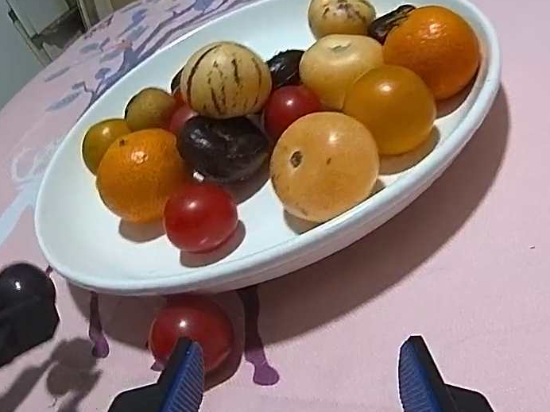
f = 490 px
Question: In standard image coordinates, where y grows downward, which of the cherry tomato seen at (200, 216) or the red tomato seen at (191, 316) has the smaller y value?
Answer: the cherry tomato

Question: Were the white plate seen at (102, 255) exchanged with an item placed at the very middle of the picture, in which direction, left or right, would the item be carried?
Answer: left

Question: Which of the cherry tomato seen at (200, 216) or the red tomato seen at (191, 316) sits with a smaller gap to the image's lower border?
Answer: the red tomato

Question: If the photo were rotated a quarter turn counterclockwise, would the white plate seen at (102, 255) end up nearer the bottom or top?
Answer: bottom

